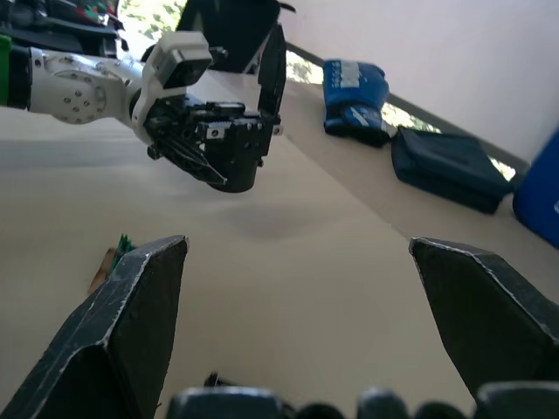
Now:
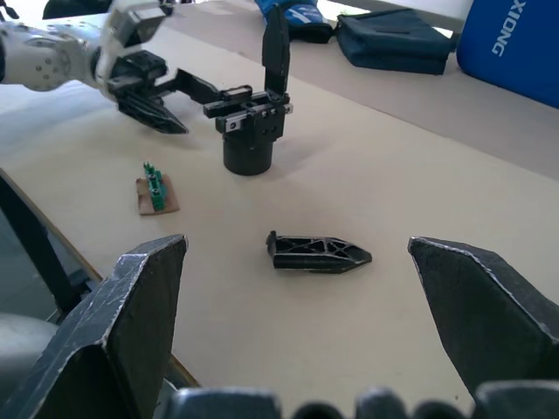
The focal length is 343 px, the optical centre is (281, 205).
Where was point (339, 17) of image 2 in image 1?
[399, 127]
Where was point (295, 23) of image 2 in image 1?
[353, 122]
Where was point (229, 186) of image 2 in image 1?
[204, 287]
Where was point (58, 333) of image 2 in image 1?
on the gripper
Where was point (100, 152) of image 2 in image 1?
[95, 204]
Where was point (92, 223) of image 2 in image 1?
[34, 287]
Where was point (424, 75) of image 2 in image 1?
[471, 210]
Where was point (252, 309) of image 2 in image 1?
out of view
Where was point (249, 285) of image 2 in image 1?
out of view
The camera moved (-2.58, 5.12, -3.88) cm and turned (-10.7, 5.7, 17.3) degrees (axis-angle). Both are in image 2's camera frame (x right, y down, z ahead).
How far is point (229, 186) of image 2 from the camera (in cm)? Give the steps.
Same point in image 1: (204, 287)
Lens distortion: small
Without the rotation = (204, 287) rotated by (10.7, -5.7, -17.3) degrees = (189, 247)
Shift in y = 247 - 186 = 61 px
Pixels from centre = 247 - 205 = 42 px
Depth = (focal length · move down - pixels from centre · move ahead) / shift = (343 · 5.12 - 42 · (-3.88)) / 61 = (1756.16 - (-162.96)) / 61 = 1919.12 / 61 = 31.5 cm
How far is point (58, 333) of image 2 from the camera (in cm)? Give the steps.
Same point in image 1: it moves with the camera, so can't triangulate
Depth ≈ 5.9 cm
